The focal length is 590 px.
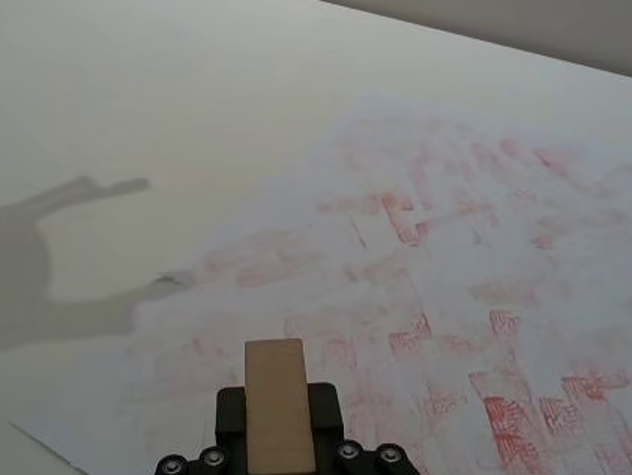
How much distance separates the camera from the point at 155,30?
0.47 m

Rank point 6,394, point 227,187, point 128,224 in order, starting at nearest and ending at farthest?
point 6,394 → point 128,224 → point 227,187

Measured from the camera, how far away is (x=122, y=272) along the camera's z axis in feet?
0.83

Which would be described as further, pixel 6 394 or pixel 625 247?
pixel 625 247

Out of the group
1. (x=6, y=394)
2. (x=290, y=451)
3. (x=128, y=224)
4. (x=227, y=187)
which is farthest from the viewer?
(x=227, y=187)

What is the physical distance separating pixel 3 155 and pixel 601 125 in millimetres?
342

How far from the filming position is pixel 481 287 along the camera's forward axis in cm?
25.7

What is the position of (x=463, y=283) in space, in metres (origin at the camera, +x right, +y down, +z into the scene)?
(0.062, 0.020, 0.258)

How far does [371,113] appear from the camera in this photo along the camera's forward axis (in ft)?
1.20

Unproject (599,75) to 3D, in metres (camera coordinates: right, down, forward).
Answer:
(0.184, -0.105, 0.404)

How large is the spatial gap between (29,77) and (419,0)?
298 millimetres

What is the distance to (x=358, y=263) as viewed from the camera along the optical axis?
26.5 centimetres

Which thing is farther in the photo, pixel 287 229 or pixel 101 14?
pixel 101 14

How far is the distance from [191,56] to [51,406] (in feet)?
0.98

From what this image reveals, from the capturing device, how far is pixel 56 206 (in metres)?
0.29

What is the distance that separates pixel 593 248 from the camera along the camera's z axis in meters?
0.28

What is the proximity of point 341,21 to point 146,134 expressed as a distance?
8.32 inches

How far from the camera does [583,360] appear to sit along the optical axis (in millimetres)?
230

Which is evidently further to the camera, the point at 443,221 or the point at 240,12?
the point at 240,12

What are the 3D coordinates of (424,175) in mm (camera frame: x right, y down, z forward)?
(56, -32, 317)

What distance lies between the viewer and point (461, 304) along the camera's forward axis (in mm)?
249

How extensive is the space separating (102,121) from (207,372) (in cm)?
20.6

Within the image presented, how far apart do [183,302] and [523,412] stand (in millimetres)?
134
